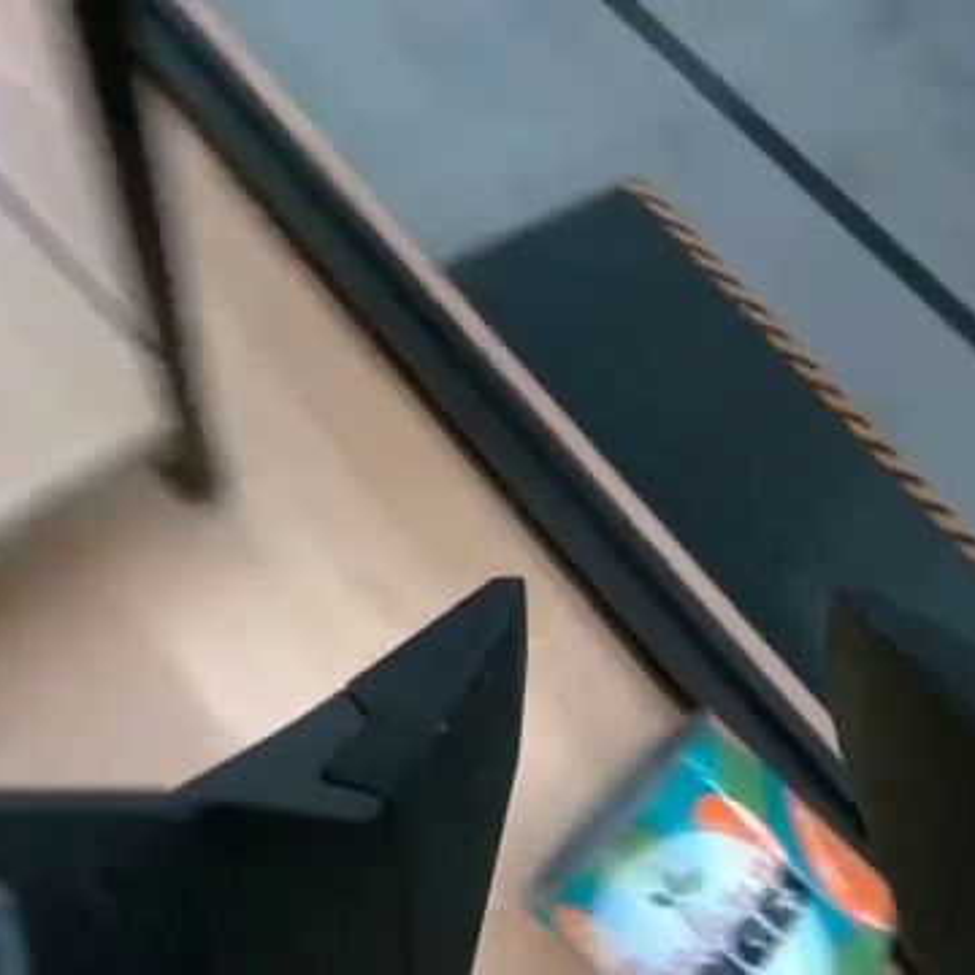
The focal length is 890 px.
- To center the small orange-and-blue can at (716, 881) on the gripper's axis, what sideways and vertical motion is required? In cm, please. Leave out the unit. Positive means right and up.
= (1.3, -8.0)
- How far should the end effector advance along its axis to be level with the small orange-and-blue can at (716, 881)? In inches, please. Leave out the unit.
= 1.7
